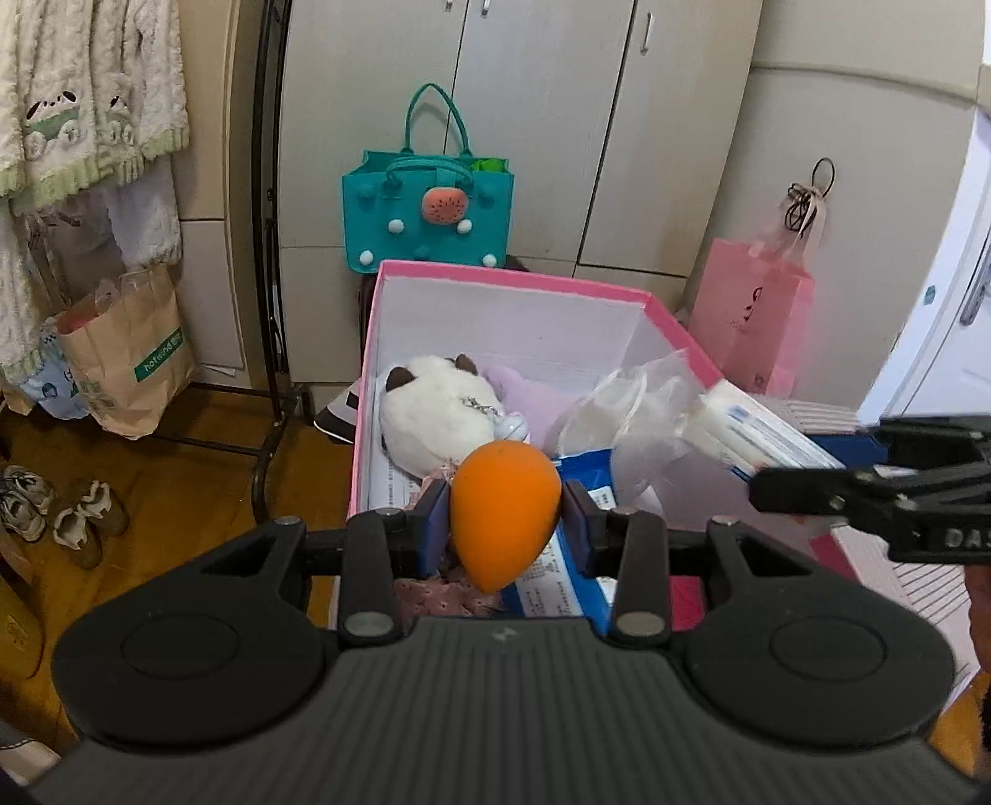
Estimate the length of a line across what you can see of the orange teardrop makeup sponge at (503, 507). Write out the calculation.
Actual size ≈ 4.9 cm
Endpoints: (494, 592), (511, 441)
Apparent size = √((511 - 494)² + (592 - 441)²) = 152 px
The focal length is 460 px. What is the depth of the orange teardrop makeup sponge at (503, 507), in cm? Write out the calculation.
Distance = focal length · actual size / apparent size = 460 · 4.9 / 152 = 14.8 cm
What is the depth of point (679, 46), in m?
0.791
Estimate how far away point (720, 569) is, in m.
0.078
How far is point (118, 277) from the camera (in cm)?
77.8
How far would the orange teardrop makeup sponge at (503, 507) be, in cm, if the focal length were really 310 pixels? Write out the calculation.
Distance = focal length · actual size / apparent size = 310 · 4.9 / 152 = 10.0 cm
